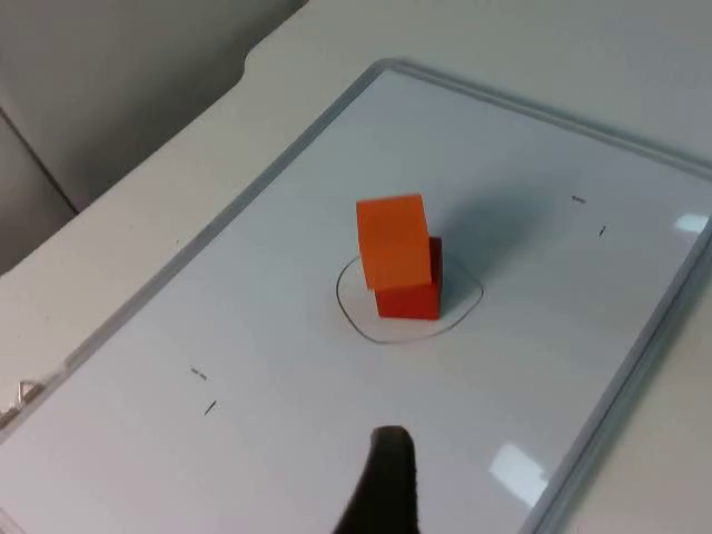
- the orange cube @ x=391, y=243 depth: 479 mm.
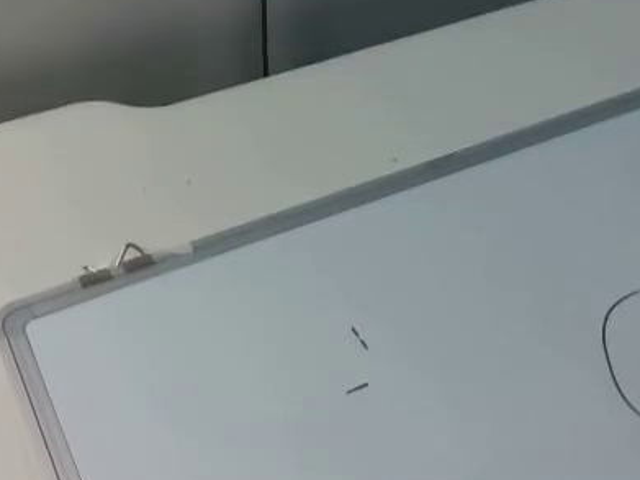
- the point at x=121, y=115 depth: 699 mm.
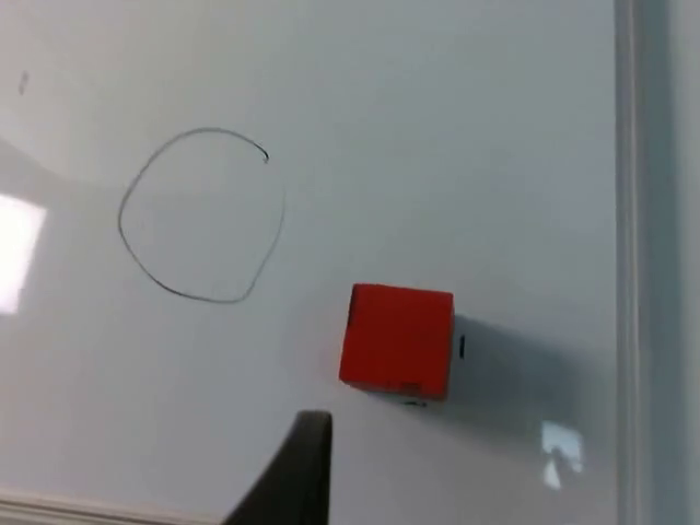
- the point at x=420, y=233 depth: 385 mm.
